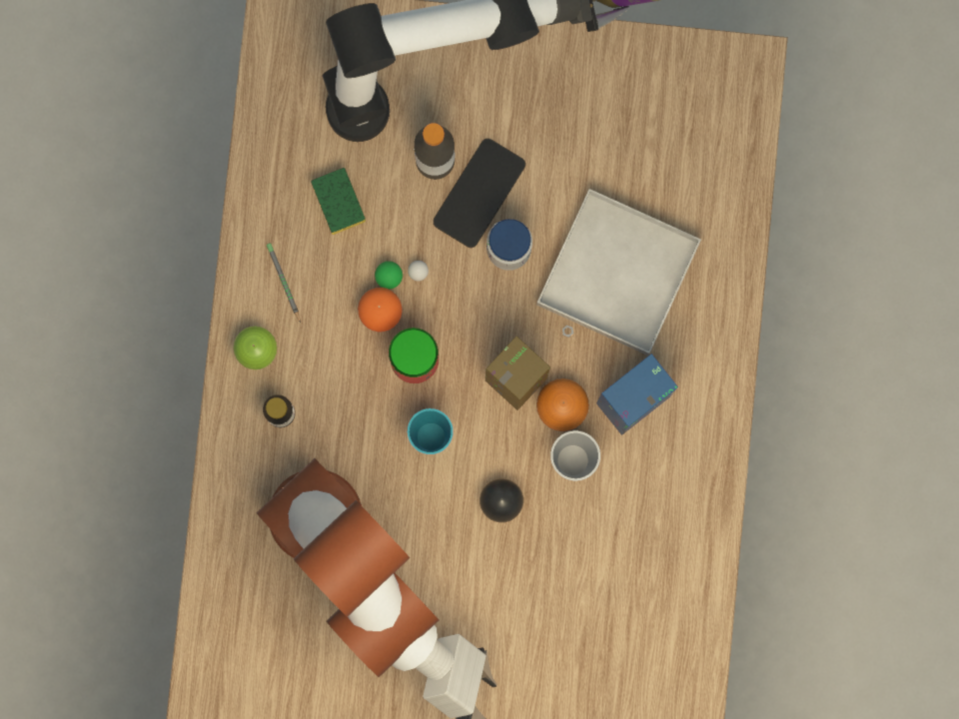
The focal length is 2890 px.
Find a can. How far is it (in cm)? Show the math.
Location: (414, 356)
Opposite edges: (414, 328), (414, 382)
Span in the image = 382 - 328 = 54 px
Physical span ~ 8.1 cm
Distance from the camera = focal length * physical span / span in the image = 2890 * 8.1 / 54 = 433.5 cm
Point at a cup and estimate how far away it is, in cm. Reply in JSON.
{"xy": [575, 455], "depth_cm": 435.0}
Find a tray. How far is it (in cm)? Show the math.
Location: (618, 272)
Opposite edges: (592, 330), (645, 213)
Span in the image = sqrt((645 - 592)**2 + (330 - 213)**2) = 128 px
Physical span ~ 19.5 cm
Distance from the camera = focal length * physical span / span in the image = 2890 * 19.5 / 128 = 440.3 cm
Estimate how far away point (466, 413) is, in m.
4.360
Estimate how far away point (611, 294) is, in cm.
437.5
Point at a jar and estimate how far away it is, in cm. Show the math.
Location: (508, 244)
Opposite edges: (509, 219), (509, 270)
Span in the image = 270 - 219 = 51 px
Physical span ~ 7.7 cm
Distance from the camera = focal length * physical span / span in the image = 2890 * 7.7 / 51 = 436.3 cm
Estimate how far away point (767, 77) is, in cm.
441.2
